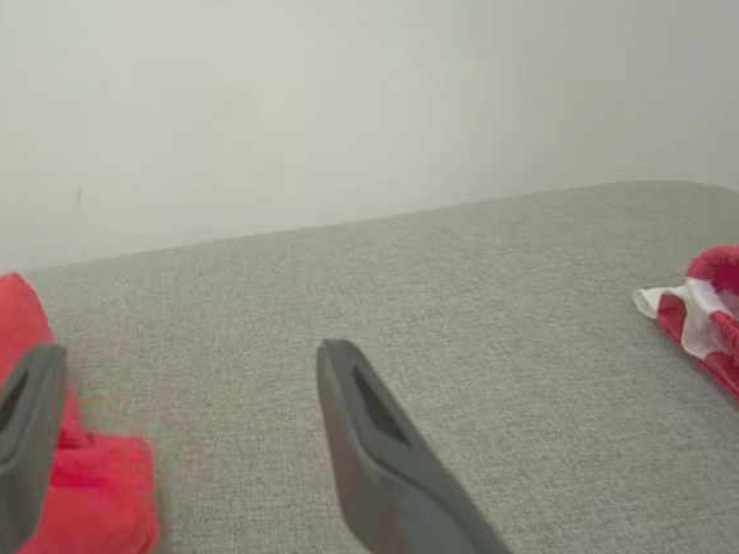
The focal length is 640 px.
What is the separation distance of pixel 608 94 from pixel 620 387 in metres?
0.420

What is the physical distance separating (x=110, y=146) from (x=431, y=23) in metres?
0.292

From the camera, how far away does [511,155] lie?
0.631m

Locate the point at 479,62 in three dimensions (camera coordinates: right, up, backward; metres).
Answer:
(0.088, 0.180, -0.592)

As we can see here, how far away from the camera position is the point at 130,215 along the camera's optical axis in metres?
0.574

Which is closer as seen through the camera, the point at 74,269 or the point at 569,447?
the point at 569,447

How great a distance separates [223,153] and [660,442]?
17.16 inches

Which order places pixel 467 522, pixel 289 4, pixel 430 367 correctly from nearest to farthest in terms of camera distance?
1. pixel 467 522
2. pixel 430 367
3. pixel 289 4

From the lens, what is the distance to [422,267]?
372mm

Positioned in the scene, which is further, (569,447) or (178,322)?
(178,322)

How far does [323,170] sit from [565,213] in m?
0.233

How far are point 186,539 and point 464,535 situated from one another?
6.01 inches

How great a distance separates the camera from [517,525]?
0.211 m

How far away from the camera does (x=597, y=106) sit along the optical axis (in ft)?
2.065

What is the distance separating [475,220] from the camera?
441 mm

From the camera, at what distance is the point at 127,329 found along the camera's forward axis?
1.023ft

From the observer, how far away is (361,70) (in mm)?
573

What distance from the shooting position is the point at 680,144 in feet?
2.171

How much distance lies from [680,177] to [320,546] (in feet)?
1.927

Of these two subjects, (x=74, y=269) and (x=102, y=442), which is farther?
(x=74, y=269)

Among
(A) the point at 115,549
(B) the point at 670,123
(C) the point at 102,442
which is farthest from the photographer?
(B) the point at 670,123

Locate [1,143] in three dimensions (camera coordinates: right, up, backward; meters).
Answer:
(-0.325, 0.124, -0.523)

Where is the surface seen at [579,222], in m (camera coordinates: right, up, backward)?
(0.123, 0.031, -0.426)
